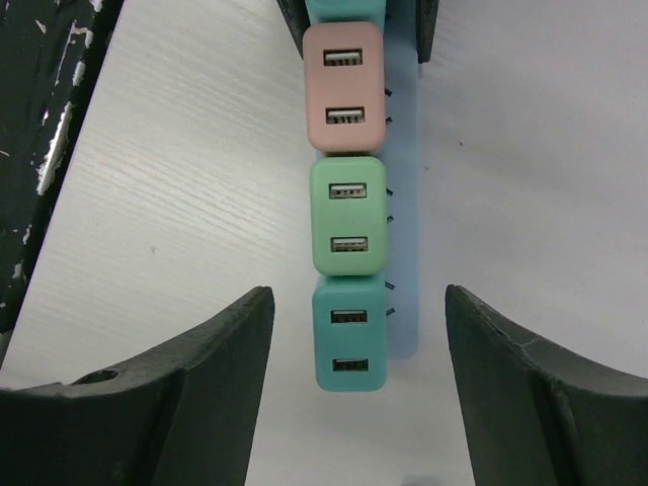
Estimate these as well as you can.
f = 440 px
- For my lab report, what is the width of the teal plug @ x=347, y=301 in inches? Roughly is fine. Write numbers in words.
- One inch
